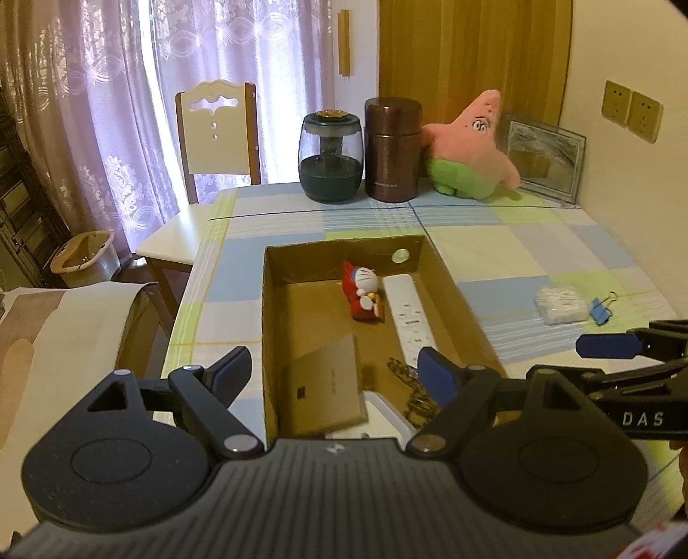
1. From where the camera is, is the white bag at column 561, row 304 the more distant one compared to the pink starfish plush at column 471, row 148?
No
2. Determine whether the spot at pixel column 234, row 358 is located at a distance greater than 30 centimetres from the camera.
No
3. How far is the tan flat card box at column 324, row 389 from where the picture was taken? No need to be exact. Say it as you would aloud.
Twenty-seven centimetres
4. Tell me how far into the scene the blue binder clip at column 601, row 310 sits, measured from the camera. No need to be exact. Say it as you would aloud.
Thirty-five centimetres
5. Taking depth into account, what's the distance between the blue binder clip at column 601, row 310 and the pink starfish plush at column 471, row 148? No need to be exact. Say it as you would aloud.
Thirty-eight centimetres
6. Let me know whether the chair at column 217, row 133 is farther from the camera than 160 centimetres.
No
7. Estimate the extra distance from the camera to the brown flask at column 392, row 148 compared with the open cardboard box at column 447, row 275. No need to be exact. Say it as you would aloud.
Eighteen centimetres
